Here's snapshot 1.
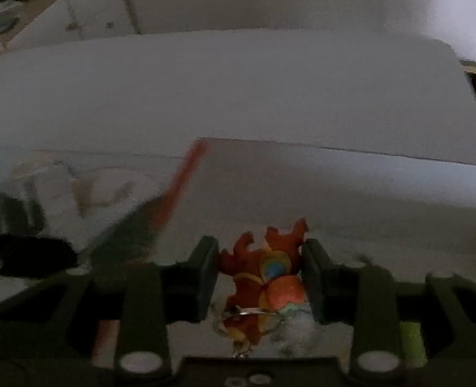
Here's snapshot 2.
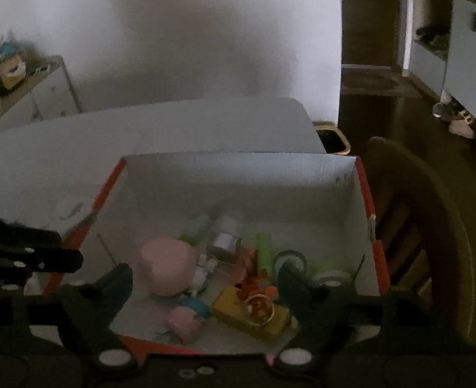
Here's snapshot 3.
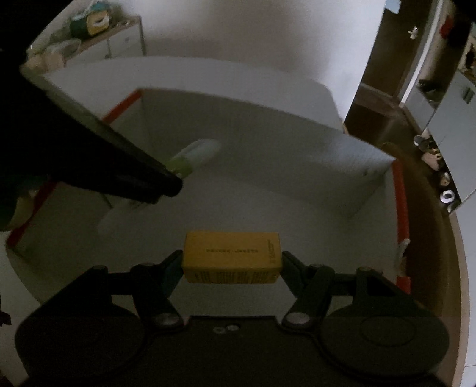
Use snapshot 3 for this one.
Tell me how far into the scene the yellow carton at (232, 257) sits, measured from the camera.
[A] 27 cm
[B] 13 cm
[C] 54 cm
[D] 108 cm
[B] 13 cm
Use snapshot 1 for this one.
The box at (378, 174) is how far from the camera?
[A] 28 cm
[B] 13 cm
[A] 28 cm
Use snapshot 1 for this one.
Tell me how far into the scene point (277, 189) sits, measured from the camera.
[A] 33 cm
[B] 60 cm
[A] 33 cm
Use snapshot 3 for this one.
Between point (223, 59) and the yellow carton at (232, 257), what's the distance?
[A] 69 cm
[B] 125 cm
[B] 125 cm
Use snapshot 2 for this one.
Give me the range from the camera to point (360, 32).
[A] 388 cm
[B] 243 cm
[B] 243 cm
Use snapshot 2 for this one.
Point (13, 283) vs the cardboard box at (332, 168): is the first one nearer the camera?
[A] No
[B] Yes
[B] Yes
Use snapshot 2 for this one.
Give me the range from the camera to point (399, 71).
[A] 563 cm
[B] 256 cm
[B] 256 cm
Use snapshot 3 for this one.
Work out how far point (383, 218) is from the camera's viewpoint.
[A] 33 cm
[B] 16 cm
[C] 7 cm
[B] 16 cm
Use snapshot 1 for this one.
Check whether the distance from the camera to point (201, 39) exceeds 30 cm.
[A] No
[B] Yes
[B] Yes
